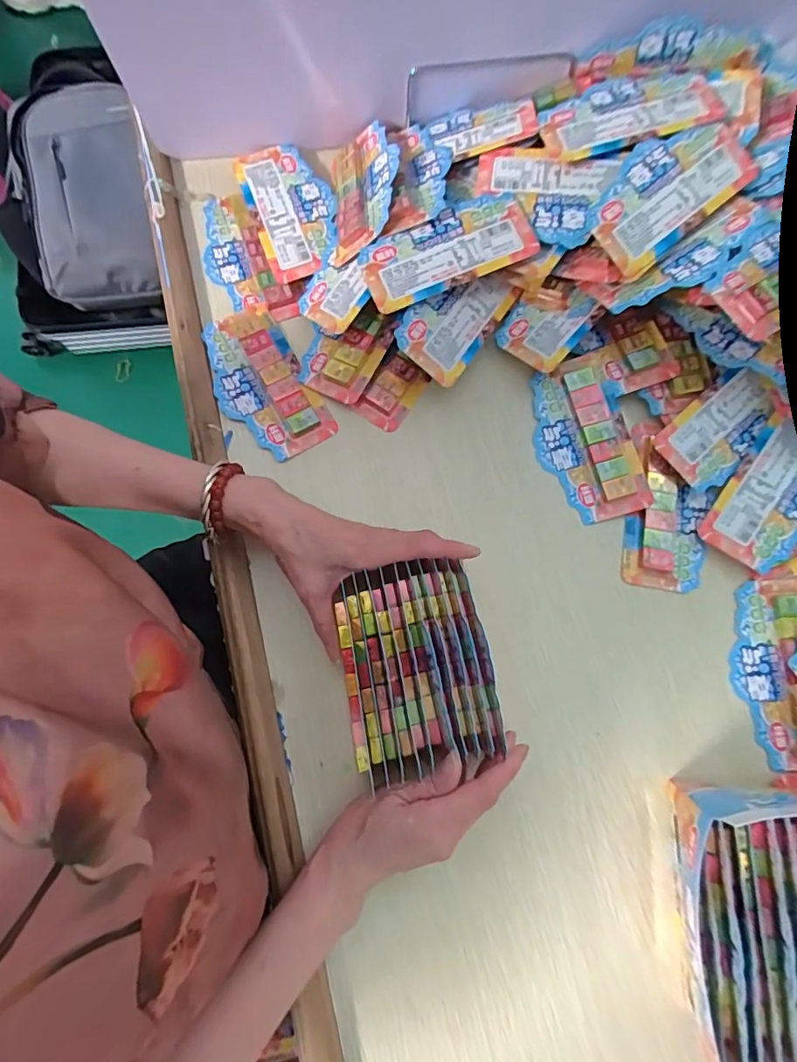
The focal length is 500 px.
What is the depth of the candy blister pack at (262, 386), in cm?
44.8
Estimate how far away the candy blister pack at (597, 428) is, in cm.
43.8
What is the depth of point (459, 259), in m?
0.42
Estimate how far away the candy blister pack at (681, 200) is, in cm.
41.2
